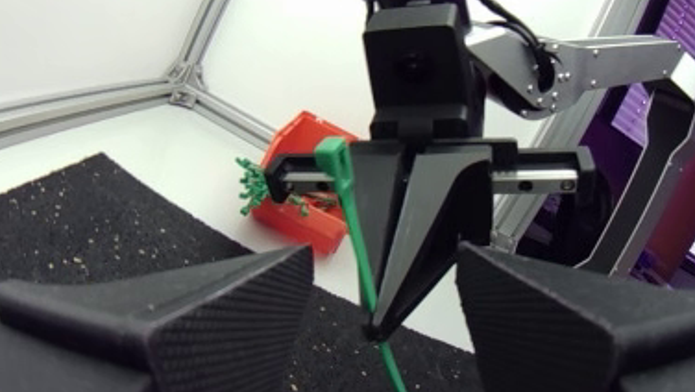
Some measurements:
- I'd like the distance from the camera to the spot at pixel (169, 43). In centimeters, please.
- Around 71.9 centimeters
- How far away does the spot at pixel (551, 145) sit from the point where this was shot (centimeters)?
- Around 74.3 centimeters
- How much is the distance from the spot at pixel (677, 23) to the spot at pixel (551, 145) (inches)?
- Around 96.0 inches
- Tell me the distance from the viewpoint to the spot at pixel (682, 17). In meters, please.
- Around 1.978 meters
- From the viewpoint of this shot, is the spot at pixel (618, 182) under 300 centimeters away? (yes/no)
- Yes
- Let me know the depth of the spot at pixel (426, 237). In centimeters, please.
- Around 14.7 centimeters
